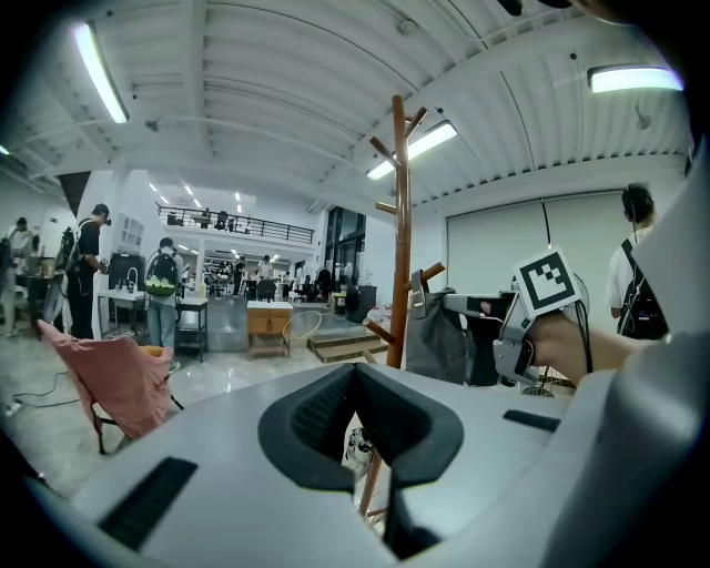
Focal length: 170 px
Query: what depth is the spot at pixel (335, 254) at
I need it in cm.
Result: It's about 529.9 cm away.
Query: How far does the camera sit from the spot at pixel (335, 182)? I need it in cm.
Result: About 313.1 cm from the camera.
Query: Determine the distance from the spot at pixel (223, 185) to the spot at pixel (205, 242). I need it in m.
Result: About 1.435 m.
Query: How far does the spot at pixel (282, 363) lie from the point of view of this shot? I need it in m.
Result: 2.541 m.
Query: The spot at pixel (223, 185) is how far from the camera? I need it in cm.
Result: Somewhere near 265.2 cm.
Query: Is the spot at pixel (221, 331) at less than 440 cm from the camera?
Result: yes
